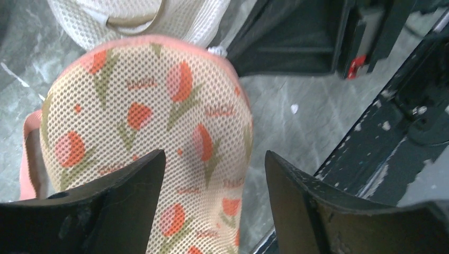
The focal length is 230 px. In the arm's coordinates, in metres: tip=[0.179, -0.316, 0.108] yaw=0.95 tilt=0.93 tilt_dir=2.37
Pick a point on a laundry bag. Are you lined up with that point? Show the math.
Laundry bag: at (97, 21)
Going straight down, the gripper lands at: (209, 152)
Offset right in the image ≈ -0.093 m
Offset up in the image ≈ 0.109 m
Image right, in the arm's axes = (cos(yaw), sin(yaw)) = (cos(0.95), sin(0.95)) = (0.582, 0.813)
Image up, in the arm's axes = (-sin(yaw), cos(yaw)) = (-0.813, 0.582)
Move = offset right × image right + offset up × image up = -0.093 × (0.582, 0.813) + 0.109 × (-0.813, 0.582) = (-0.143, -0.012) m
Goal = tip + move = (0.179, -0.316) + (-0.143, -0.012) = (0.036, -0.328) m
Length of the move = √((-0.143)² + (-0.012)²) = 0.144 m
Lined up (within 0.02 m)? 0.144 ≥ 0.02, so no
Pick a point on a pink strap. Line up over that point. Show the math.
Pink strap: at (28, 193)
Going straight down, the gripper lands at: (209, 152)
Offset right in the image ≈ -0.162 m
Offset up in the image ≈ -0.045 m
Image right, in the arm's axes = (cos(yaw), sin(yaw)) = (cos(0.95), sin(0.95)) = (0.582, 0.813)
Image up, in the arm's axes = (-sin(yaw), cos(yaw)) = (-0.813, 0.582)
Move = offset right × image right + offset up × image up = -0.162 × (0.582, 0.813) + (-0.045) × (-0.813, 0.582) = (-0.058, -0.158) m
Goal = tip + move = (0.179, -0.316) + (-0.058, -0.158) = (0.121, -0.474) m
Length of the move = √((-0.058)² + (-0.158)²) = 0.168 m
Lined up before moving (within 0.02 m)? 0.168 ≥ 0.02, so no
